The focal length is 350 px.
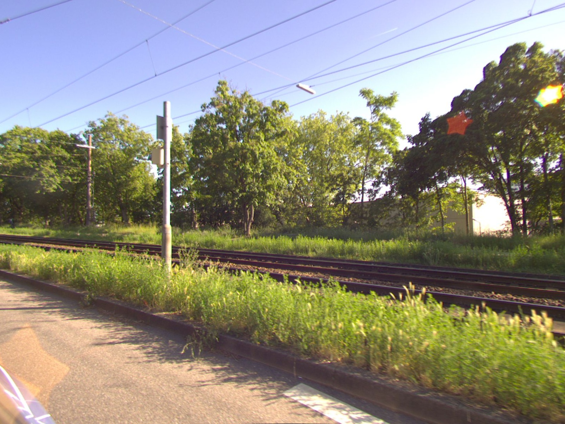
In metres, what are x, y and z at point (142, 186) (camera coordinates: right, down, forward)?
(-20.37, -3.57, 52.01)

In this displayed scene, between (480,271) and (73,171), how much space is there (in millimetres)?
45936

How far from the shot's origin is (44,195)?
47982 mm

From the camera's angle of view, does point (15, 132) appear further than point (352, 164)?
Yes

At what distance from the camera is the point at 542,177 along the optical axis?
20.1 metres

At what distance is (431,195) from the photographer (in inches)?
1096

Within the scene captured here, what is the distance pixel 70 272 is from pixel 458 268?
9.89 metres

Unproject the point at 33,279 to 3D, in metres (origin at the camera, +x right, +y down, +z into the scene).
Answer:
(-5.93, 1.56, 8.60)

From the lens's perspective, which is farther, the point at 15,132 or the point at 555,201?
the point at 15,132

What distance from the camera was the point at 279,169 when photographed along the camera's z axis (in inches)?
904

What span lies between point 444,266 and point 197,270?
7466 millimetres

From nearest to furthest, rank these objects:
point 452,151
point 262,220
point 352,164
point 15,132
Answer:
point 452,151 < point 262,220 < point 352,164 < point 15,132

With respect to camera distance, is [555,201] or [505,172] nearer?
[555,201]

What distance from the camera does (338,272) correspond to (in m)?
10.9

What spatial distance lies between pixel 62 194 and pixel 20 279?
40.1 meters

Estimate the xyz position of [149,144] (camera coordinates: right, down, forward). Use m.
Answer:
(-17.41, -8.58, 46.87)

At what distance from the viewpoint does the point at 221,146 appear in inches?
978

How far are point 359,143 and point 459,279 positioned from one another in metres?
30.4

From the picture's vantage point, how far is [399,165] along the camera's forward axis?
27851 millimetres

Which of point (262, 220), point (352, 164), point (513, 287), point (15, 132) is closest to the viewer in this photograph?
point (513, 287)

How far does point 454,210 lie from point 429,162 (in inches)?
561

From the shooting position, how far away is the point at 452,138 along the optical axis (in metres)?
19.8

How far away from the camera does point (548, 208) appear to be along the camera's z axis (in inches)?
776
